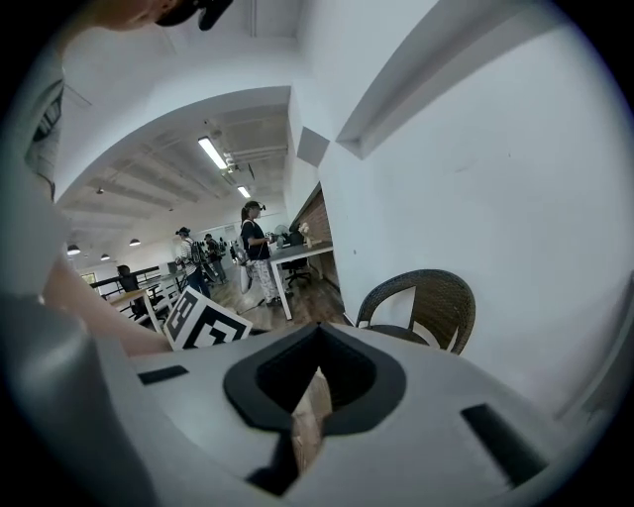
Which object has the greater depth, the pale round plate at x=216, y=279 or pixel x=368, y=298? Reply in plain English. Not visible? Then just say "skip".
skip
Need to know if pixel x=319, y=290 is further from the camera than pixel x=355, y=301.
yes
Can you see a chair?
yes
